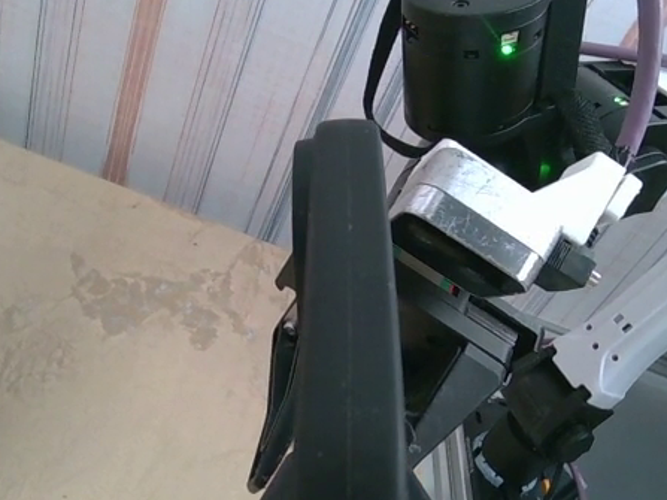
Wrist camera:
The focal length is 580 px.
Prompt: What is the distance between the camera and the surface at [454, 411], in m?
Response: 0.204 m

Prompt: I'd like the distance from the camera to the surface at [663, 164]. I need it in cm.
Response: 26.9 cm

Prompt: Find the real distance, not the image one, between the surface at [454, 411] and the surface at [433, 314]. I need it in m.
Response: 0.035 m

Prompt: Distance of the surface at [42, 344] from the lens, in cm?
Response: 49.8 cm

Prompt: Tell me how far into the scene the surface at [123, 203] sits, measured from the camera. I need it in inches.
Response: 27.5 in

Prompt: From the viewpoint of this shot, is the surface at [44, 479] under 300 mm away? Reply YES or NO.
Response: NO

